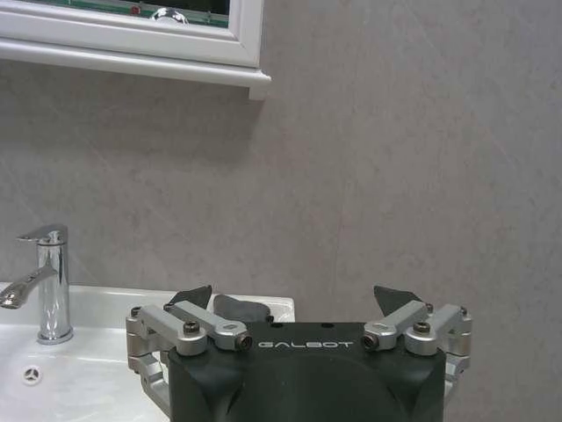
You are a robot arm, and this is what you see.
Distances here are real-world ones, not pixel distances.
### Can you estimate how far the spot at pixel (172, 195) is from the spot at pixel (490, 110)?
Looks like 63.8 cm.

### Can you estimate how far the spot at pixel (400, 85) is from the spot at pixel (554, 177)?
Looks like 38.2 cm.

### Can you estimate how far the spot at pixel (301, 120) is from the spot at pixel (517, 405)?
Looks like 80.5 cm.

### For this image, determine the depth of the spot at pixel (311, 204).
Somewhere near 66.9 cm.

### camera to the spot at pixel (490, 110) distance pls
Depth: 67.2 cm.

